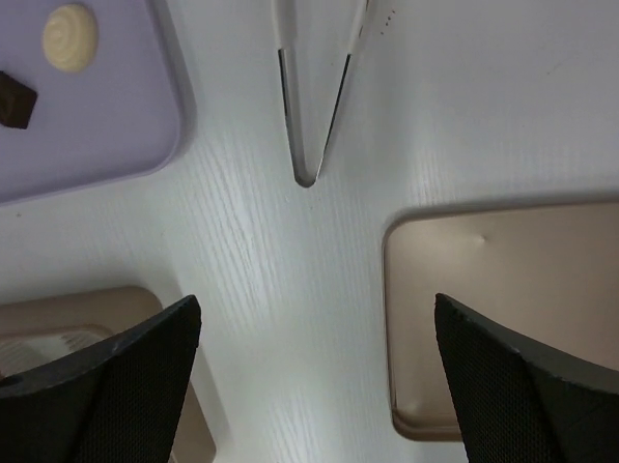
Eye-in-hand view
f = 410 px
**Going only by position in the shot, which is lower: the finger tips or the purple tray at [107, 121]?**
The finger tips are lower in the shot.

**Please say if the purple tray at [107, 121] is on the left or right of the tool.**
left

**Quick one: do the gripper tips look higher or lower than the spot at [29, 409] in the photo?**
In the photo, the gripper tips appear higher than the spot at [29, 409].

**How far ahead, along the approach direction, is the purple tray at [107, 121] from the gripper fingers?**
15.1 cm ahead.

